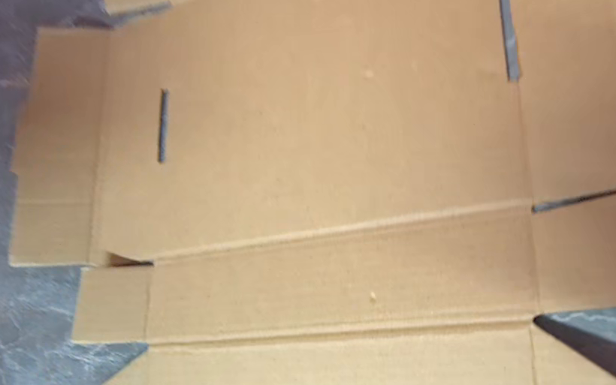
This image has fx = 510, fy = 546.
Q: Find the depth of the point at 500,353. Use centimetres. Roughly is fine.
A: 18 cm
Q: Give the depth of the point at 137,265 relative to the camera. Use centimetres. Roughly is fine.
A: 30 cm
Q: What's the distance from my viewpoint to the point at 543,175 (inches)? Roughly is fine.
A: 7 in
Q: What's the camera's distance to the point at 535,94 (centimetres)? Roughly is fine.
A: 19 cm
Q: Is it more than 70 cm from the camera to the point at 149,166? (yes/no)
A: no
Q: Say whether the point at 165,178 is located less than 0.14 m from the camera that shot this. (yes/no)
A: no
